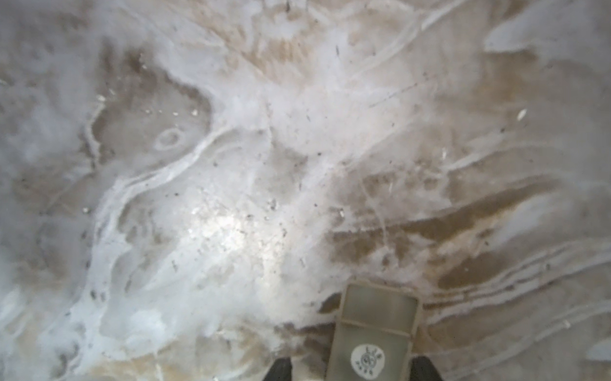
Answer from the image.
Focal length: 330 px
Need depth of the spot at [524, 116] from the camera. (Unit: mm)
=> Roughly 82 mm
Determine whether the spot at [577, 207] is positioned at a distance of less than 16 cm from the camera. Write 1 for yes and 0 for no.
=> 1
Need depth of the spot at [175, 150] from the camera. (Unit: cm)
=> Roughly 10.1 cm
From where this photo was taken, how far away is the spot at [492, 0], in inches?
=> Roughly 3.1 in
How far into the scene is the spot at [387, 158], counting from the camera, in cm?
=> Roughly 9.1 cm
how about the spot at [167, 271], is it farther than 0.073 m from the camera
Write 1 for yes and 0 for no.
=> 1
